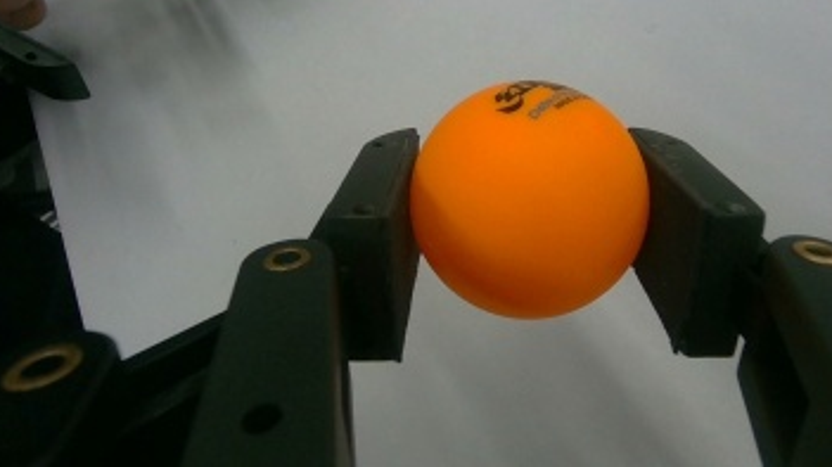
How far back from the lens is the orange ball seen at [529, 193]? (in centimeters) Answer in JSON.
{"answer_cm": 8.0}

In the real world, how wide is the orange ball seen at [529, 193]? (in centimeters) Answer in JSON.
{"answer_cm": 4.1}

